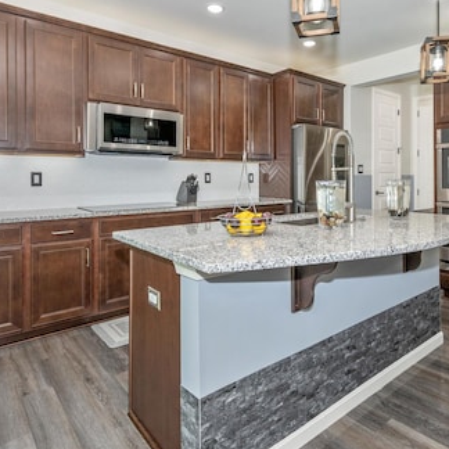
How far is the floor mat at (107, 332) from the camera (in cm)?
291.7
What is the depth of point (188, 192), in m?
3.898
